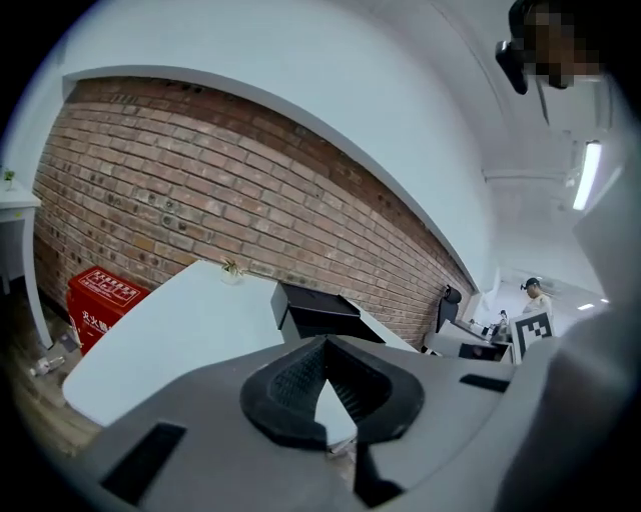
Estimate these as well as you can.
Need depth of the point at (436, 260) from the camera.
119.4 cm
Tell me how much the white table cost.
Can't tell from a photo.
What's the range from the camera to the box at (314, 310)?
37.0 cm
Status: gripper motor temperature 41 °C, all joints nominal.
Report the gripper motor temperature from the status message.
The gripper motor temperature is 41 °C.
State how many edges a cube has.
A cube has 12 edges.
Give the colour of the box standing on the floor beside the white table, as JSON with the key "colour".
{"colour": "red"}
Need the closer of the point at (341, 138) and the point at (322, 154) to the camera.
the point at (341, 138)
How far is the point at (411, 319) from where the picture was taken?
120.7 cm
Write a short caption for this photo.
Gripper's view of a brick-walled room
